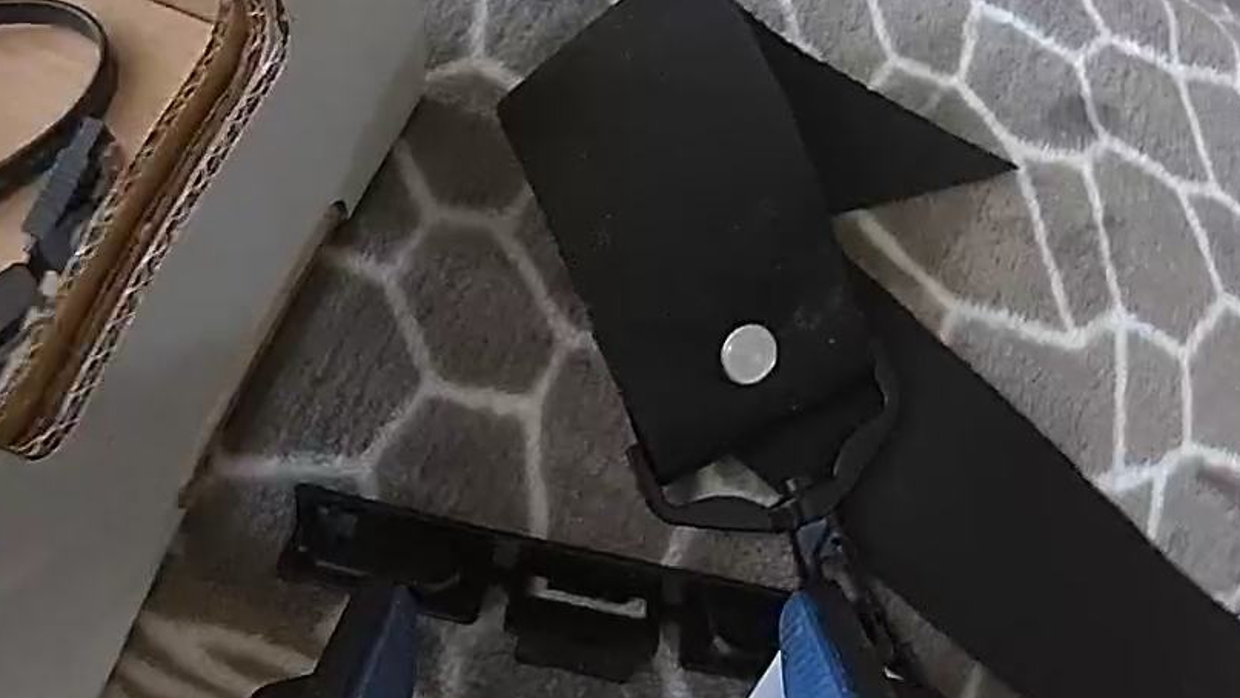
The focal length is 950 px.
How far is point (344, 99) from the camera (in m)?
0.120
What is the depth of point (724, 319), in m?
0.135
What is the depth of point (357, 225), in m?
0.149
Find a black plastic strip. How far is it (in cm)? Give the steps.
Position in the image: (530, 581)
Opposite edges: (514, 653), (540, 538)
Apparent size = √((540 - 514)² + (653 - 538)²) = 118 px
Actual size ≈ 1.8 cm
Depth = focal length · actual size / apparent size = 950 · 1.8 / 118 = 14.5 cm
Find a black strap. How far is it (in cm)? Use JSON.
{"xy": [730, 259], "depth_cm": 13.4}
